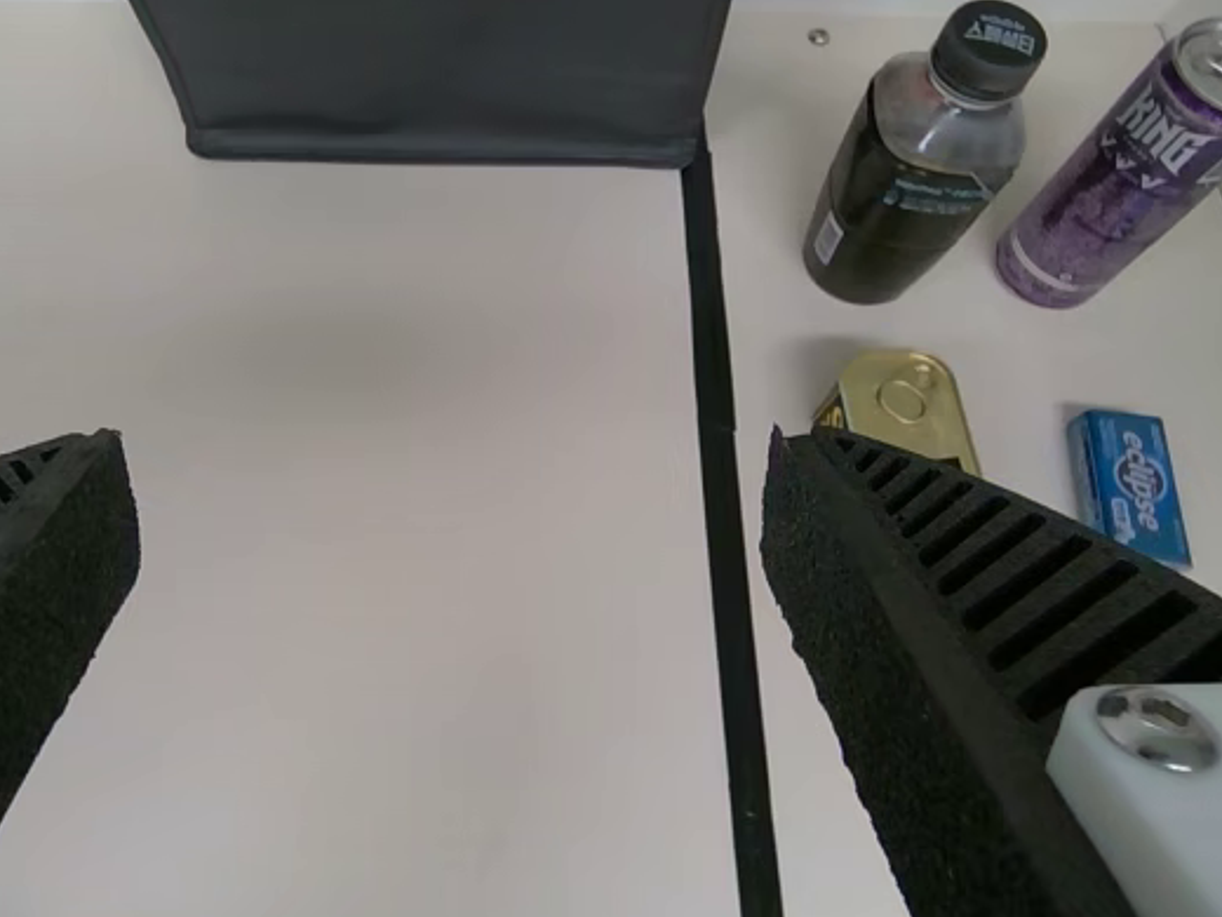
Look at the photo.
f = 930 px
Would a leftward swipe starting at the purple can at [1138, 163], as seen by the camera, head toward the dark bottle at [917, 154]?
yes
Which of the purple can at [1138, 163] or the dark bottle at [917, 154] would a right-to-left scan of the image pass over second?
the dark bottle
